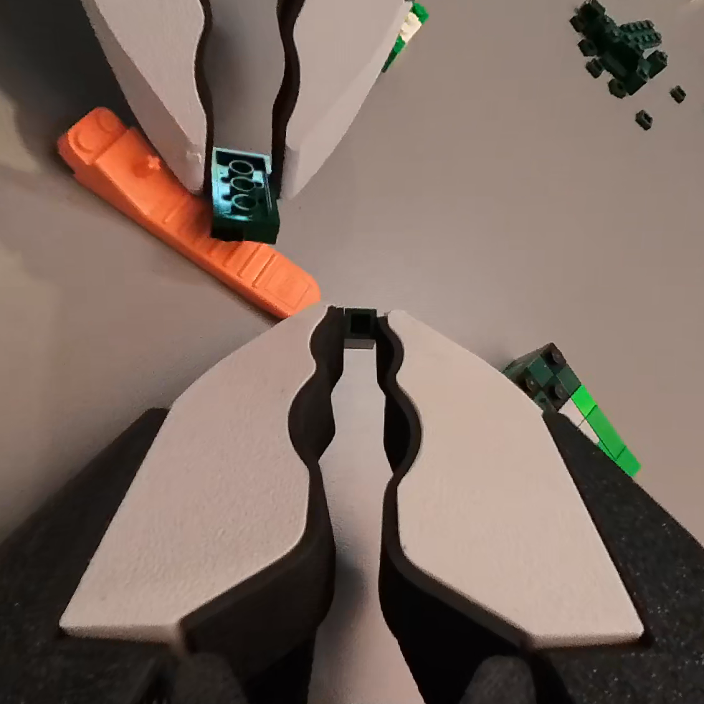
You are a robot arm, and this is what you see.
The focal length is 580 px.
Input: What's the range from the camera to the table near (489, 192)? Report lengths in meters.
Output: 0.220 m
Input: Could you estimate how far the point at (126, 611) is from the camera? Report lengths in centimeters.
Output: 6.5 cm
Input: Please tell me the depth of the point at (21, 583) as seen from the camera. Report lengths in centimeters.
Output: 6.8 cm
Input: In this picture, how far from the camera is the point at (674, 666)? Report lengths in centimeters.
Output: 5.9 cm
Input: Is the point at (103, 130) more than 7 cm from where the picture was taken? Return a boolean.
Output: true
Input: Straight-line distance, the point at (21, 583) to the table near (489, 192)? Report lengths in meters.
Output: 0.198 m
